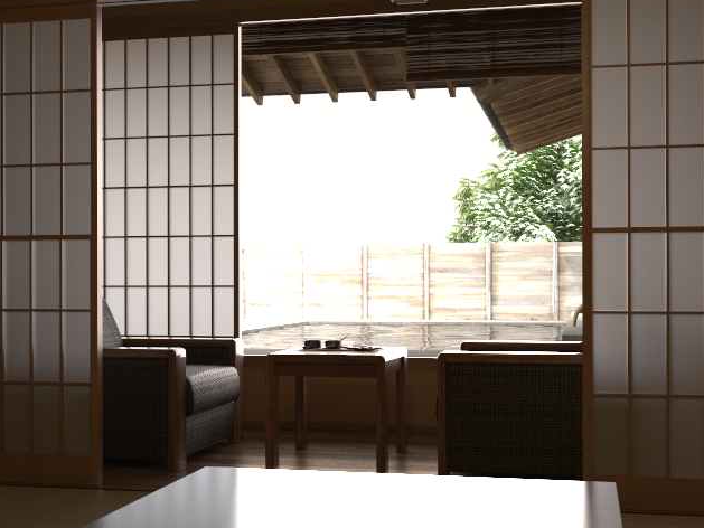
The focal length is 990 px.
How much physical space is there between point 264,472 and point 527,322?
8.46 metres

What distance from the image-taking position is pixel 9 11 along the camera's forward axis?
411 centimetres

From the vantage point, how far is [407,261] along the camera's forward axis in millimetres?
11567

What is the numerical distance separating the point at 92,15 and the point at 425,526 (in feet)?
9.42

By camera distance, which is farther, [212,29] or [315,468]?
[212,29]

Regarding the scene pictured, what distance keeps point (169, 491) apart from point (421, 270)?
944cm

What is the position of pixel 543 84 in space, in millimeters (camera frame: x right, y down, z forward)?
(1433, -1343, 7416)

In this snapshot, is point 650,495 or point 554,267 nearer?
point 650,495

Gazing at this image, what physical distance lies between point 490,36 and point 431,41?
32 cm

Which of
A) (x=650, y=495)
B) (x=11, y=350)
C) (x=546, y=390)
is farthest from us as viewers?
(x=11, y=350)

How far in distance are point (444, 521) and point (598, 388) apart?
4503mm

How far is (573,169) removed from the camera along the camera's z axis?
49.7ft

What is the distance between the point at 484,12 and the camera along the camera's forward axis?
5.39 m

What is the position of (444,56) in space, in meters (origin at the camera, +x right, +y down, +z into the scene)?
(0.51, -1.13, 5.42)

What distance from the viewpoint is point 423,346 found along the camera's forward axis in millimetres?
7241

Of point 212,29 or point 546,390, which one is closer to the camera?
point 546,390

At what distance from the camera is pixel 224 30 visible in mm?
5662

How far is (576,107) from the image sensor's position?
28.8ft

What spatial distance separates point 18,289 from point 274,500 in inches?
234

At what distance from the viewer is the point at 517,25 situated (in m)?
5.33

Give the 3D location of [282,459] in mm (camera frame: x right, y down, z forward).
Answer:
(-319, 899, 4561)

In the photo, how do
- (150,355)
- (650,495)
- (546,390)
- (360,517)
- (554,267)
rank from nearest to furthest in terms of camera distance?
(360,517) < (650,495) < (546,390) < (150,355) < (554,267)

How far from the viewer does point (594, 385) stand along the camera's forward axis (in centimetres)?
617
